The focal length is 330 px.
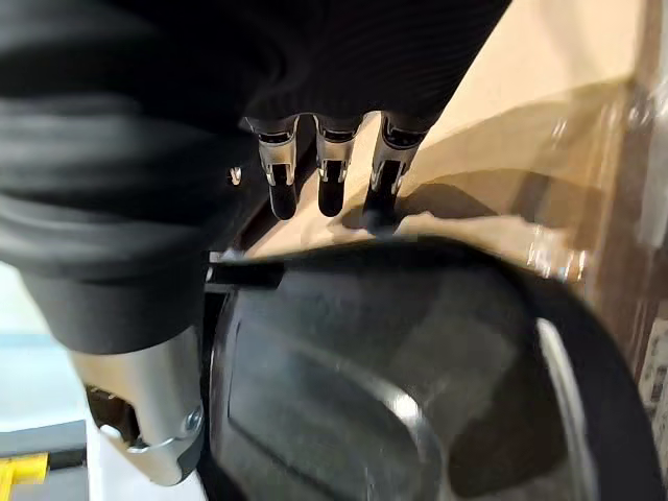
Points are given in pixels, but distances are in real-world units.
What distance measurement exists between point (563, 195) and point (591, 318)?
1.37 inches

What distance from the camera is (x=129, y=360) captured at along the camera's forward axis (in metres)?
0.061

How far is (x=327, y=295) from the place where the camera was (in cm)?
17.7

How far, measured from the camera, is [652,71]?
3.27 inches

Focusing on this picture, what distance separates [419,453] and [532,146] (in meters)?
0.114

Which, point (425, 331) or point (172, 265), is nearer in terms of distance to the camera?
point (172, 265)

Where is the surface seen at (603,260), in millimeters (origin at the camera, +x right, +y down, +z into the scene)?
(75, -2, 86)

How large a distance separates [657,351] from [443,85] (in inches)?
3.50

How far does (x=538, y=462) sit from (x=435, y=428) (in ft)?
0.113

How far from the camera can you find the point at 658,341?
0.281 ft

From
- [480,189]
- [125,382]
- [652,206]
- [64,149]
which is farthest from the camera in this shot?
[480,189]

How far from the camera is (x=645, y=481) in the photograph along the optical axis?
0.072m

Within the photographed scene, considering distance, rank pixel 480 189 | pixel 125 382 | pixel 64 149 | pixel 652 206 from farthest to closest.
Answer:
pixel 480 189, pixel 652 206, pixel 125 382, pixel 64 149

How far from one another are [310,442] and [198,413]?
11.1 centimetres

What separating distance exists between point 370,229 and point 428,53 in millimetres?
97

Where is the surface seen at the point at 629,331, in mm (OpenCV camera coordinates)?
(82, 17, 86)

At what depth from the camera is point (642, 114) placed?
8.4 centimetres

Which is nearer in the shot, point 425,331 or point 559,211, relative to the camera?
point 559,211

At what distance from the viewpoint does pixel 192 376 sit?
73mm

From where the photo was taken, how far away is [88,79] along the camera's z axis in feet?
0.122

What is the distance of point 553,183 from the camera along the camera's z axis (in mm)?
96

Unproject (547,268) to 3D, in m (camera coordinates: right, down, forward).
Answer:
(0.066, 0.001, 0.094)

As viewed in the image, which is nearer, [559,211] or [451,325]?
[559,211]
